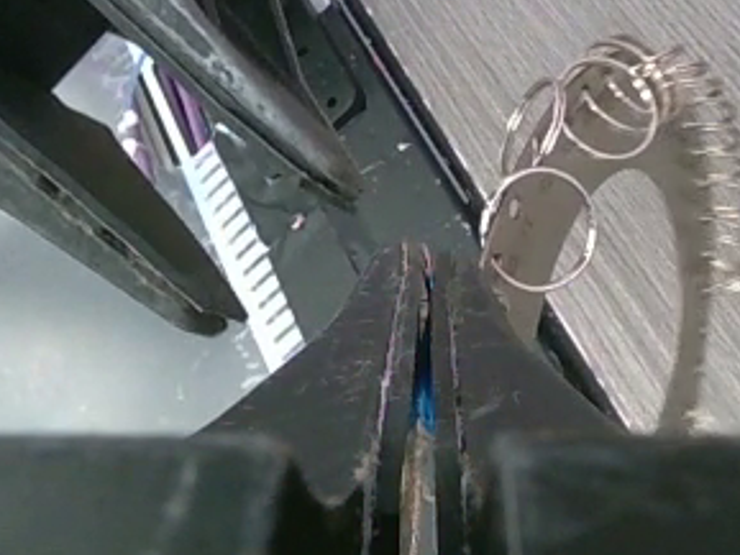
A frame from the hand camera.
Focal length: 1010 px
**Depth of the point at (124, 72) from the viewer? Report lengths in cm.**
62.3 centimetres

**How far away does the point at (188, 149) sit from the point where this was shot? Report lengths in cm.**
57.7 centimetres

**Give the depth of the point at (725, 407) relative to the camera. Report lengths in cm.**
38.0 centimetres

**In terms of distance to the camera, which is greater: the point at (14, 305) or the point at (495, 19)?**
the point at (14, 305)

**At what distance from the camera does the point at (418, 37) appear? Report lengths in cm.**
49.9 centimetres

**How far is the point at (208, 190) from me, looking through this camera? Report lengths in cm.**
56.0 centimetres

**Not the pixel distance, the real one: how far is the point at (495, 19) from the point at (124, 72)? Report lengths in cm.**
26.0 centimetres

